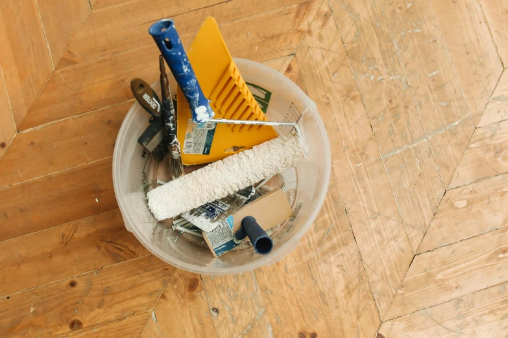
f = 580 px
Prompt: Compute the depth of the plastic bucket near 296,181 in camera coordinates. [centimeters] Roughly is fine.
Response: 77 cm.

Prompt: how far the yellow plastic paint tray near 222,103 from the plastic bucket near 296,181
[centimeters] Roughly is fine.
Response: 16 cm.

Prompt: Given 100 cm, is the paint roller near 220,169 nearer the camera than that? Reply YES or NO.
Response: YES.

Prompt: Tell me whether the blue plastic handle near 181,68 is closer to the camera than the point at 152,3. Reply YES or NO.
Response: YES.

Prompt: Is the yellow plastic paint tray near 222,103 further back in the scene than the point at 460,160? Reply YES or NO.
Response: NO.

